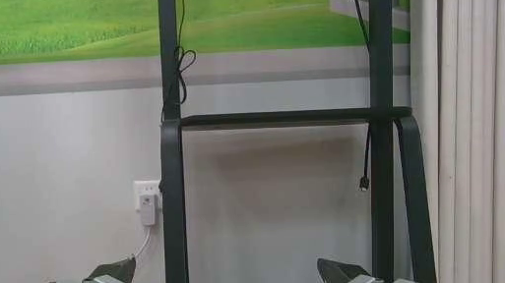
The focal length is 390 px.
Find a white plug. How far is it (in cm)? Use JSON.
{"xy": [147, 199], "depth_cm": 106.5}
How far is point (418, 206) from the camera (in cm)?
81.3
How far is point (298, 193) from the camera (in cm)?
108.6
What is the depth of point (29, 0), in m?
1.043
